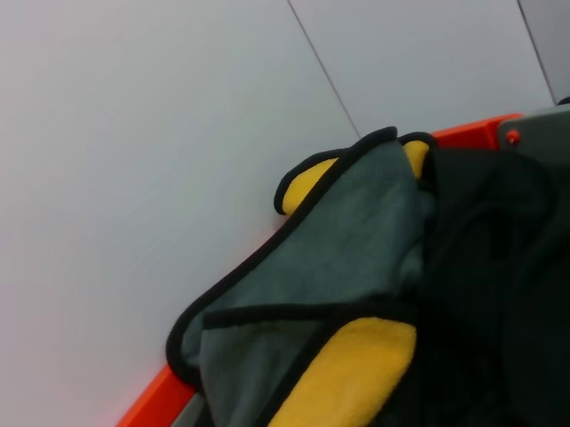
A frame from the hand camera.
1. What depth does the camera see the towel @ 347,258 at, in cm? Number only.
32.1
2. Report the depth value at the surface at 232,393. Answer in cm. Number only.
28.5
3. What is the distance between the towel @ 347,258 and the surface at 12,49, measured point to point, in cm? Number only.
21.2
4. Say the depth of the surface at 26,327. Answer in cm. Number only.
27.1
5. What's the depth of the surface at 124,224 in this frame, in cm? Number only.
30.7
6. Could you figure out which of the surface at 480,406 and the surface at 140,150 is farther away?
surface at 140,150
